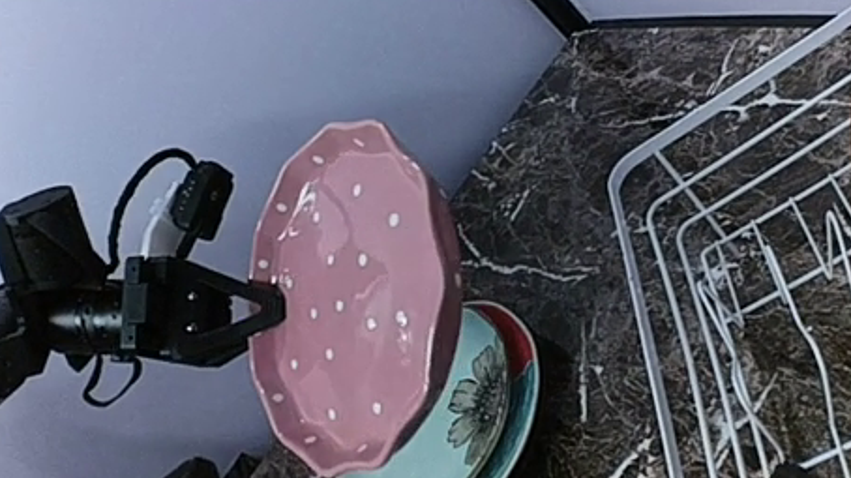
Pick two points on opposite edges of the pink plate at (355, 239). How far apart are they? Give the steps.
True size ≈ 18.7 cm
Edges: (355, 124), (355, 469)
Size in pixels = 469 - 124 = 345 px
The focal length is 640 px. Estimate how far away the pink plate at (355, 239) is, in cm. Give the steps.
Distance from the camera = focal length × true size / size in pixels = 640 × 18.7 / 345 = 34.7 cm
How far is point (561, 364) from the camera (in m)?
0.484
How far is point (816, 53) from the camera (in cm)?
48.2
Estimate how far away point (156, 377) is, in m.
0.669
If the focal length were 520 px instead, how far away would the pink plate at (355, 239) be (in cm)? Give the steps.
Distance from the camera = focal length × true size / size in pixels = 520 × 18.7 / 345 = 28.2 cm
